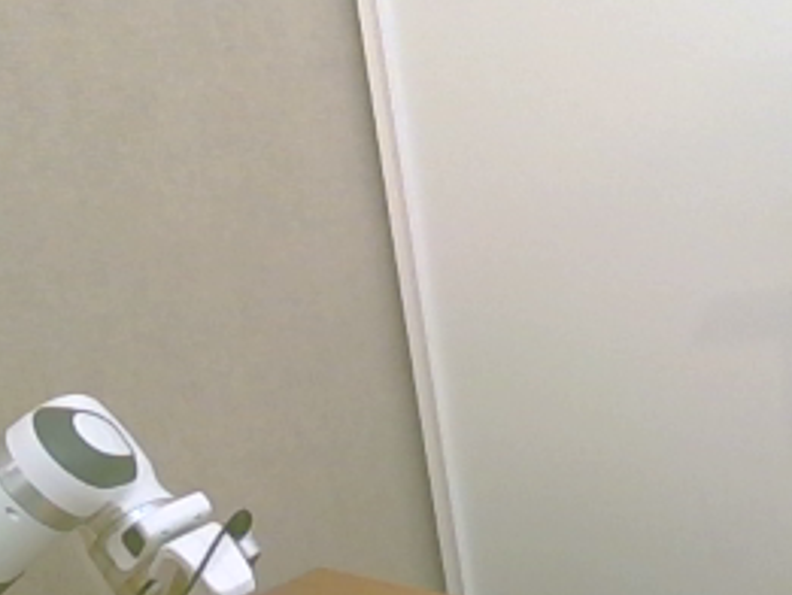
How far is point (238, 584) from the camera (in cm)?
95.1
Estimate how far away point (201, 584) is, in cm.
95.3
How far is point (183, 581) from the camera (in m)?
0.982
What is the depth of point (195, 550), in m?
0.953
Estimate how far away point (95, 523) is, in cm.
100.8
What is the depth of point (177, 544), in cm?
95.2
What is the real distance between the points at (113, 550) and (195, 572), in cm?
9.8
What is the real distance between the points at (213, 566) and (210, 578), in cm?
1.2
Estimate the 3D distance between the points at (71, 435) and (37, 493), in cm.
5.1
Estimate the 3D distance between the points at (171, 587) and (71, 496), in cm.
11.8
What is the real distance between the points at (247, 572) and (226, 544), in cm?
2.9
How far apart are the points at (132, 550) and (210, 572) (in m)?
0.085
